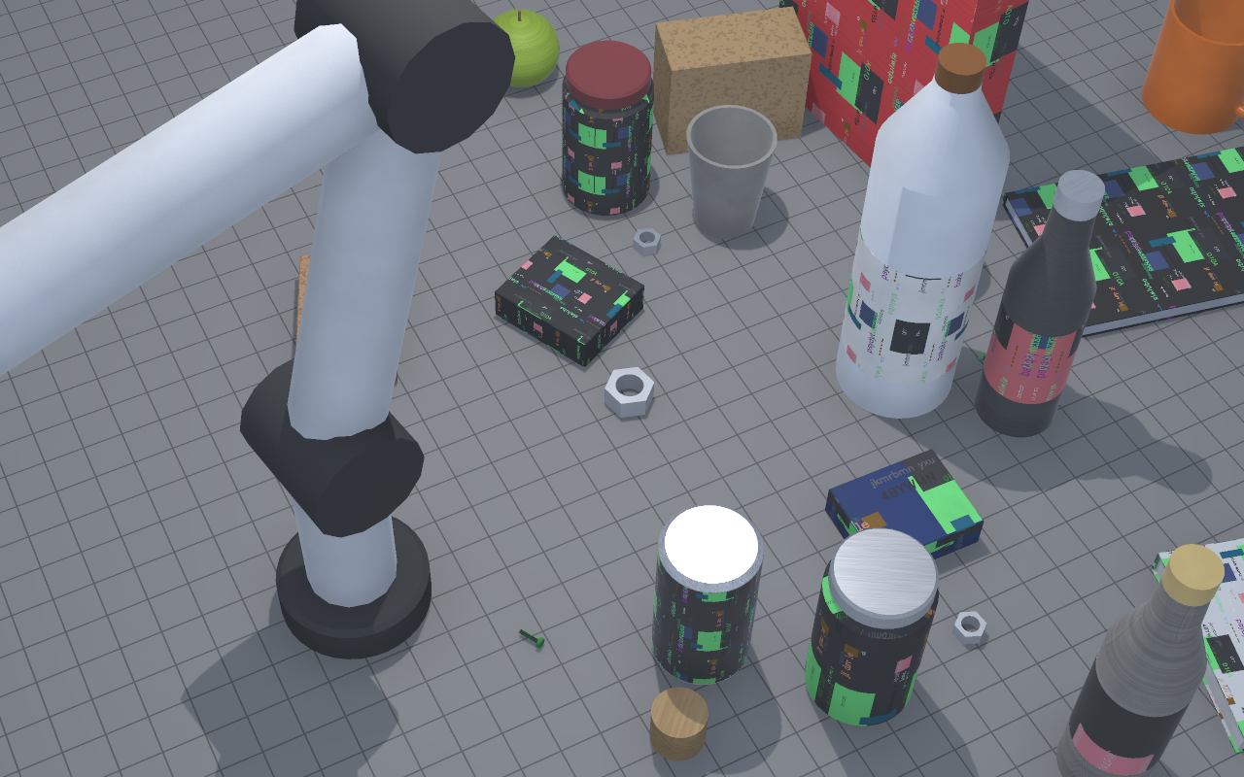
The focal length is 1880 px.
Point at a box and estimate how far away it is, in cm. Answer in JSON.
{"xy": [909, 504], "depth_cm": 130.5}
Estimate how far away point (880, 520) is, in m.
1.296
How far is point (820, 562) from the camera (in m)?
1.306
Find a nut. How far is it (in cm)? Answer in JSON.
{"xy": [646, 236], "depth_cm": 148.7}
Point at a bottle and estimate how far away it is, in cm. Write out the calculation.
Location: (1042, 315)
Edge pixels: (1005, 289), (1087, 316)
Size in the image = sqrt((1087 - 1005)^2 + (316 - 289)^2) = 86 px
Physical size: about 5.8 cm
Distance = focal length * physical size / size in the image = 1880 * 5.8 / 86 = 126.8 cm
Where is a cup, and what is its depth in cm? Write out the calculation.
Location: (729, 186)
Edge pixels: (704, 232), (740, 106)
Size in the image = sqrt((740 - 704)^2 + (232 - 106)^2) = 131 px
Physical size: about 10.3 cm
Distance = focal length * physical size / size in the image = 1880 * 10.3 / 131 = 147.8 cm
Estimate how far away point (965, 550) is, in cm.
131.5
